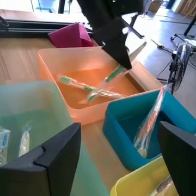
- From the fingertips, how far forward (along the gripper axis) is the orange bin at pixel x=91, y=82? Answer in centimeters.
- 35.3 cm
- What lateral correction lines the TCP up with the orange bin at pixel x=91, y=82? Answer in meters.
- Left 0.049 m
